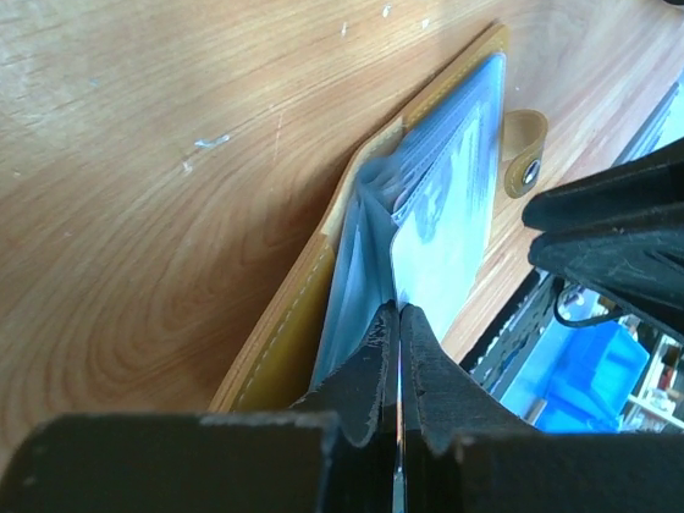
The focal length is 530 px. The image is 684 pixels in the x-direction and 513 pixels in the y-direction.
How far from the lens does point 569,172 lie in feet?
1.07

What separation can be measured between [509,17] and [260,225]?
0.377ft

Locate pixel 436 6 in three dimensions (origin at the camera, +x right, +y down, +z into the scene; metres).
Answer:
(0.024, -0.064, 0.132)

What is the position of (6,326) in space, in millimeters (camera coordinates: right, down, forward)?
(-48, 10, 82)

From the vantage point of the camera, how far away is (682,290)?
163 millimetres

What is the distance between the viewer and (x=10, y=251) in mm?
77

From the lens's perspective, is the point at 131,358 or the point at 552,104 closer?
the point at 131,358

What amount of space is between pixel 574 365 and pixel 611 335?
0.267 ft

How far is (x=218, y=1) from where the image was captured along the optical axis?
0.279 ft

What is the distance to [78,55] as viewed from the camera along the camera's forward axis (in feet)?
0.24

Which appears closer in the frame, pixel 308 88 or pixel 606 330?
pixel 308 88

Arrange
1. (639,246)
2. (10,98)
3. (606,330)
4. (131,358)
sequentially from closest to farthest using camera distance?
(10,98), (131,358), (639,246), (606,330)

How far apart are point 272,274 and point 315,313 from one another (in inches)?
0.55

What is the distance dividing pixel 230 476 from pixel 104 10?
0.07 meters

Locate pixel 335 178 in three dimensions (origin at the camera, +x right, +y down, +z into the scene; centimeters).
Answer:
(-0.1, -1.9, 12.9)

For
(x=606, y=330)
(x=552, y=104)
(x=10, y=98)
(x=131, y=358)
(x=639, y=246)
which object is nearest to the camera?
(x=10, y=98)

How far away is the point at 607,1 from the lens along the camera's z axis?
246 mm

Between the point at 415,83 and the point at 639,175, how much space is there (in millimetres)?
86

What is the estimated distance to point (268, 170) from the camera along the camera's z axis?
0.11 m

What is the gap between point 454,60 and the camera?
15.1cm

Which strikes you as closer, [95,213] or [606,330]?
[95,213]

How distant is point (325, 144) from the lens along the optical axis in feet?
0.40

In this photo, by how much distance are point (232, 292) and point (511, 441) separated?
0.09 m
